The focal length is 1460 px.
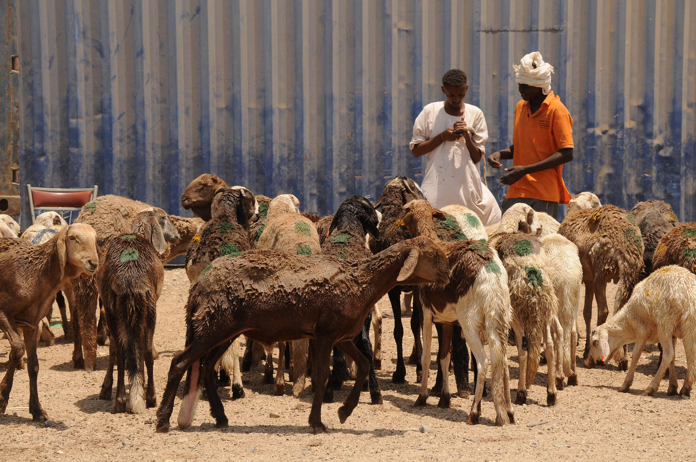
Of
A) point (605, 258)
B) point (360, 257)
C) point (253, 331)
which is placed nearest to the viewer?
point (253, 331)

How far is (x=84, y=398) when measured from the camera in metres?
12.2

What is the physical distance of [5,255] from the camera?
456 inches

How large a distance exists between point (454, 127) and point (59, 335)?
211 inches

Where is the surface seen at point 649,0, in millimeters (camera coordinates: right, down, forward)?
(4564, -3496, 22172)

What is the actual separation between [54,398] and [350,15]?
1132 centimetres

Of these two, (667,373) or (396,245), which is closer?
(396,245)

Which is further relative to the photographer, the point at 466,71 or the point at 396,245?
the point at 466,71

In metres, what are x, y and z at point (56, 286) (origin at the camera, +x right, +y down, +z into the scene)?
(-2.33, 0.44, 11.68)

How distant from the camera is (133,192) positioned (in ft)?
73.6

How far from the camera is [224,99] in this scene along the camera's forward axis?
22.3 metres

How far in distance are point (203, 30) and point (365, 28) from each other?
8.02 feet

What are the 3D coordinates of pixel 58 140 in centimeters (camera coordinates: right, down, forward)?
(-439, -137, 2217)

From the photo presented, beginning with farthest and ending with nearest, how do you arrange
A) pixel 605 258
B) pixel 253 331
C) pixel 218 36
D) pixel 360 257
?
pixel 218 36, pixel 605 258, pixel 360 257, pixel 253 331

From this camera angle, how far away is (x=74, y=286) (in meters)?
14.4

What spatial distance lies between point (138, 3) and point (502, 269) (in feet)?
39.7

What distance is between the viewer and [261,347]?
1452 cm

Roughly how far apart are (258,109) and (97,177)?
268 cm

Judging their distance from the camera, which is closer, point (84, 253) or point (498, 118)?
point (84, 253)

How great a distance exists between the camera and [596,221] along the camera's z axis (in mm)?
15734

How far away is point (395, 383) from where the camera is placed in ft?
45.2

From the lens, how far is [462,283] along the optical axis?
11164 millimetres

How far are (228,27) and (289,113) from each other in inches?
63.0
